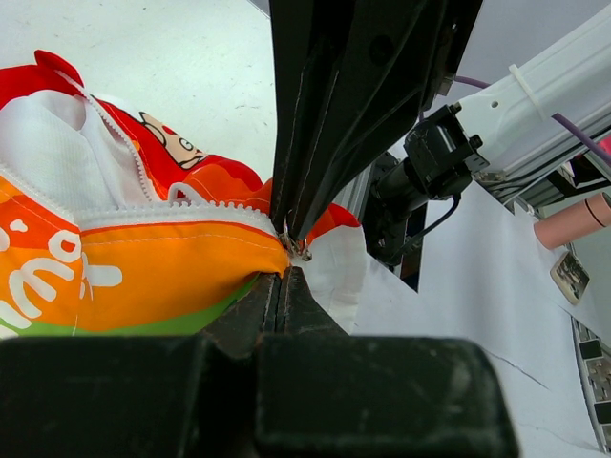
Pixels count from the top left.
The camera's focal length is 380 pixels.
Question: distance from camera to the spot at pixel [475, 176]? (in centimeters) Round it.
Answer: Approximately 75 cm.

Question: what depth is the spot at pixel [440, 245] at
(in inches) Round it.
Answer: Approximately 22 in.

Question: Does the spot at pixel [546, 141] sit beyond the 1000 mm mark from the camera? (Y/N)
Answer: N.

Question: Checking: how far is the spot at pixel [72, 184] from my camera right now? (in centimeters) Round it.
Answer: Approximately 23 cm.

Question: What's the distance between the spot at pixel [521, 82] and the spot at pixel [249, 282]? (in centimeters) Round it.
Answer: Approximately 36 cm.

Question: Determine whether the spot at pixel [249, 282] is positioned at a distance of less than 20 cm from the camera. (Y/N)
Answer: Y.

